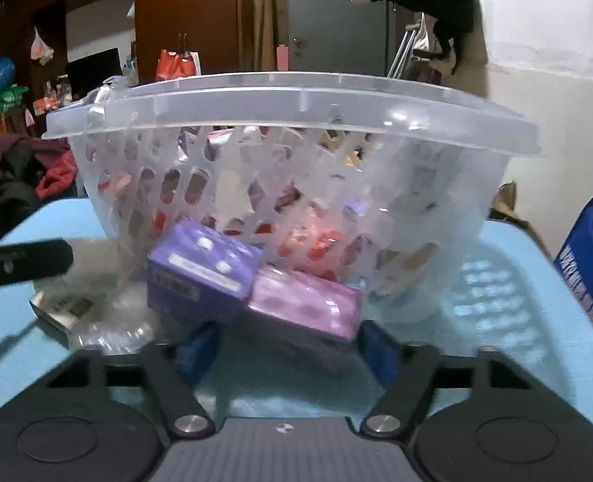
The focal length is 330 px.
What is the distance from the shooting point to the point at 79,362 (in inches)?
2.80

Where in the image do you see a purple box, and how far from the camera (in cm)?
[206,269], 14.4 cm

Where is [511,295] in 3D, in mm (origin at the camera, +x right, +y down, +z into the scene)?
(163, 40, 207)

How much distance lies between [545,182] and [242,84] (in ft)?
2.576

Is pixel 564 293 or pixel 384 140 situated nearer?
pixel 384 140

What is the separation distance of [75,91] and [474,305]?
327.1 centimetres

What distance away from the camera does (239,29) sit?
1883 millimetres

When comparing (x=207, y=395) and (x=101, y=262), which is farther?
(x=101, y=262)

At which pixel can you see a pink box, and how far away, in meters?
(307,304), 0.144 meters

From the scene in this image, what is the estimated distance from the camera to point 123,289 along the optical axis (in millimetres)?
170

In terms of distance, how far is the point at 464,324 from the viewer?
0.186 metres

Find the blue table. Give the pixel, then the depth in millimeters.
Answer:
[513,308], 195 millimeters

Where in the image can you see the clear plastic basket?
[294,102]

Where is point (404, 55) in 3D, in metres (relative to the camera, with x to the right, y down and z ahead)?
(0.568, -0.976, 1.452)

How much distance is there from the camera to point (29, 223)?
11.83 inches

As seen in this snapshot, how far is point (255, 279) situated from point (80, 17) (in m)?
3.512

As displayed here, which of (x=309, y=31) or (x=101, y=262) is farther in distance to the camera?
(x=309, y=31)

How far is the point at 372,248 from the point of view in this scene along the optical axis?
0.161 meters

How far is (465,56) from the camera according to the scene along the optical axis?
3.313ft

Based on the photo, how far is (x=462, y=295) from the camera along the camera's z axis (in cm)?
21.0

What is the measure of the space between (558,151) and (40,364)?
963 mm
